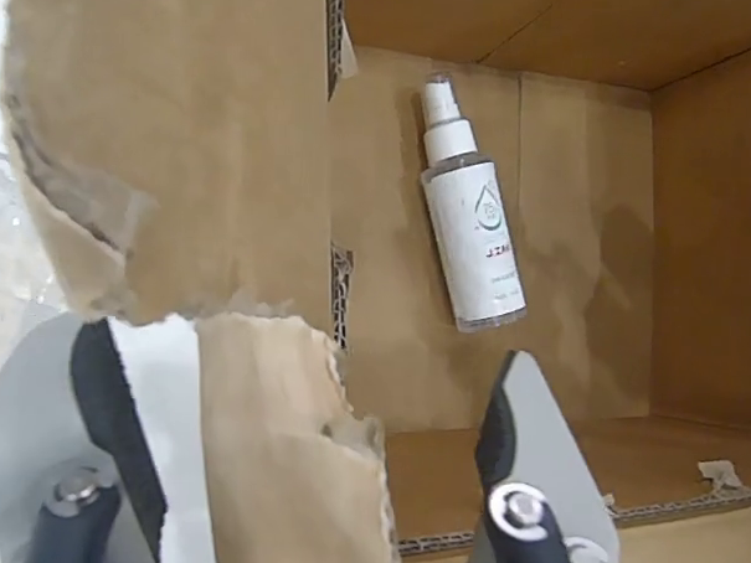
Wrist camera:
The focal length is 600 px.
Query: What does the smaller white spray bottle at pixel column 458, row 180 measure across?
Result: 4.0 cm wide.
Query: How much distance separates the camera from the smaller white spray bottle at pixel column 458, row 180?
Result: About 33.5 cm from the camera.
Query: How long is the smaller white spray bottle at pixel column 458, row 180, measured along its longest visible side?
Result: It's about 14.9 cm long.
